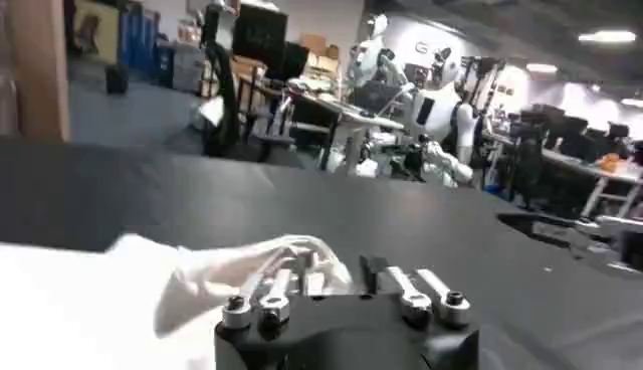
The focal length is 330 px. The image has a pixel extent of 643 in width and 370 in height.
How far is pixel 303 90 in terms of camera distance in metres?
2.233

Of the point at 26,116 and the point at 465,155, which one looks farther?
the point at 465,155

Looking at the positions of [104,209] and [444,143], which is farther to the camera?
[444,143]

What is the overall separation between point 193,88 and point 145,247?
596.5cm

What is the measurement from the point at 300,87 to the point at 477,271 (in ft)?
6.587

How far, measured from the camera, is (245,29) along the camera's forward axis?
7.127ft

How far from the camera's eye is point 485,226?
571mm

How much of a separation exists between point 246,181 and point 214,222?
0.144 meters

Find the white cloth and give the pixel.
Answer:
[202, 276]

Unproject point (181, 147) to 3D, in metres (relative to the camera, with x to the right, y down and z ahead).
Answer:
(-1.309, -0.359, 3.144)

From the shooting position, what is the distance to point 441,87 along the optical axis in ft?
6.513

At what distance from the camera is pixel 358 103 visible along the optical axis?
2042 mm

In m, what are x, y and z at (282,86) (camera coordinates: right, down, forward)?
(-0.258, -0.699, 2.364)

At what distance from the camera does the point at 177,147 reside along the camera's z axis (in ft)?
10.236

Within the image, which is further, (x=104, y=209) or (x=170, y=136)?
(x=170, y=136)

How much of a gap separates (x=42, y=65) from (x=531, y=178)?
3.627 metres

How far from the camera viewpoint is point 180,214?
380 mm

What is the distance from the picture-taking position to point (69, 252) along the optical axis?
28.1cm
